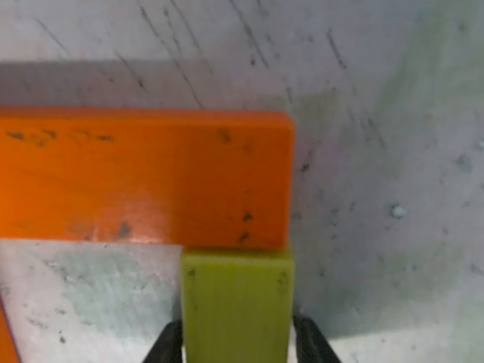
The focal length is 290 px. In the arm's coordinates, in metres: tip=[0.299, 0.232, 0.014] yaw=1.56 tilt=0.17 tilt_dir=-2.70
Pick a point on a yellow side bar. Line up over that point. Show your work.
Yellow side bar: pixel (237, 294)
Where the gripper would land: (233, 333)
Offset right in the image ≈ 0.002 m
Offset up in the image ≈ 0.028 m
Image right, in the arm's axes = (cos(yaw), sin(yaw)) = (cos(1.56), sin(1.56)) = (0.011, 1.000)
Image up, in the arm's axes = (-sin(yaw), cos(yaw)) = (-1.000, 0.011)
Move = offset right · image right + offset up · image up = 0.002 · (0.011, 1.000) + 0.028 · (-1.000, 0.011) = (-0.028, 0.002) m
Goal = tip + move = (0.299, 0.232) + (-0.028, 0.002) = (0.271, 0.234) m
Distance to move = √((-0.028)² + 0.002²) = 0.028 m
Already lined up (within 0.02 m)? 0.028 ≥ 0.02, so no
